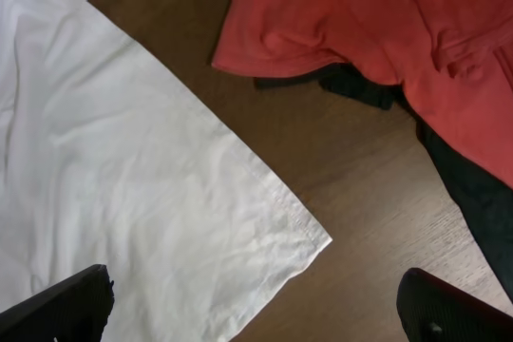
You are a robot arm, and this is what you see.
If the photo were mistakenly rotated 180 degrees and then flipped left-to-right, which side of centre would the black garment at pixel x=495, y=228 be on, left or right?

right

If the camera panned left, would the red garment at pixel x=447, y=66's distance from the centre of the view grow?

yes

